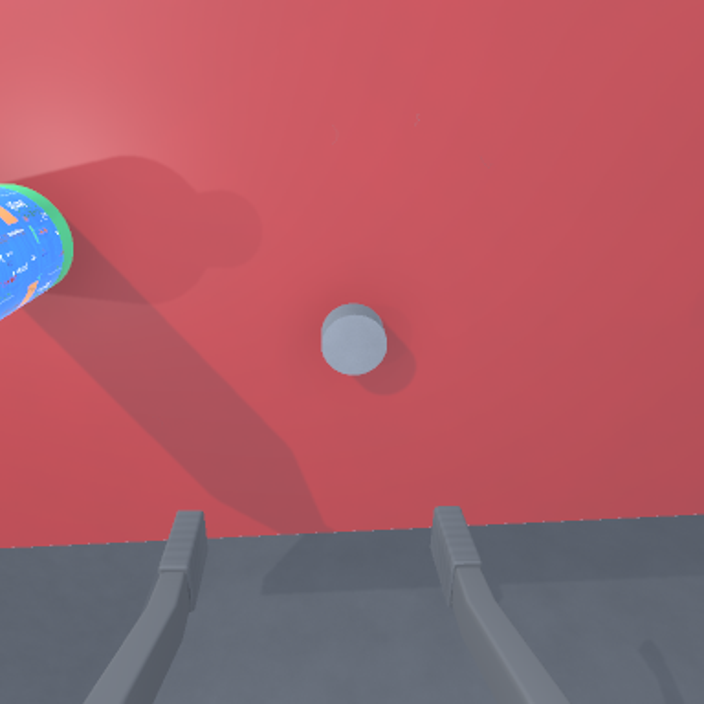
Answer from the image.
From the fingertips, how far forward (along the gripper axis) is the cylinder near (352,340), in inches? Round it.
~8 inches.
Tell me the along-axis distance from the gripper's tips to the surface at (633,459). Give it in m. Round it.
~0.22 meters.
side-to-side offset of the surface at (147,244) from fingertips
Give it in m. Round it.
Left: 0.11 meters.
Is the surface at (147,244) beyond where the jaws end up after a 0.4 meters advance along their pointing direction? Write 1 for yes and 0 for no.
0
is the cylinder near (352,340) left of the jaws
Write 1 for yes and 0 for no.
0
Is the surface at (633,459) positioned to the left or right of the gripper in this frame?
Right.
